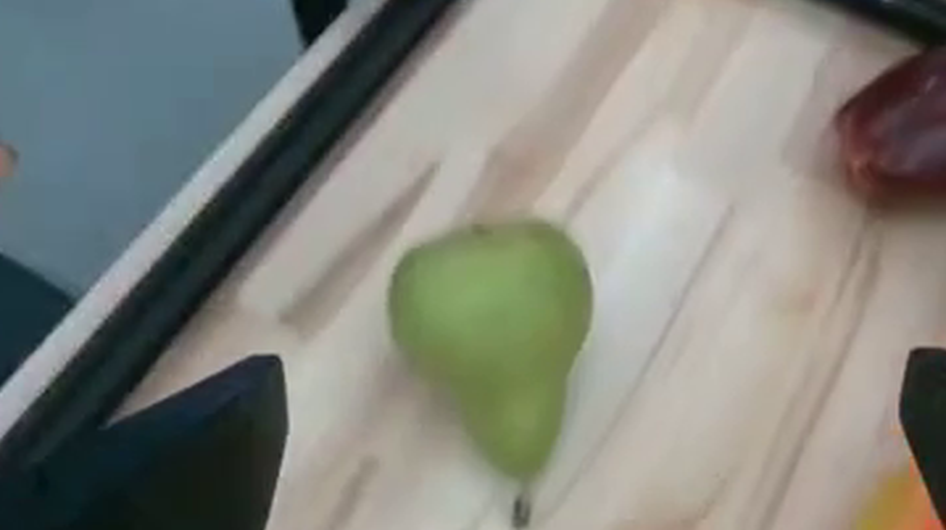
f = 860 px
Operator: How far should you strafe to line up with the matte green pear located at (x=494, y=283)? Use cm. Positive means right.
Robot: -1.8
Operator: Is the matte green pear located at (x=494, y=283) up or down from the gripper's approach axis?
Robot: down
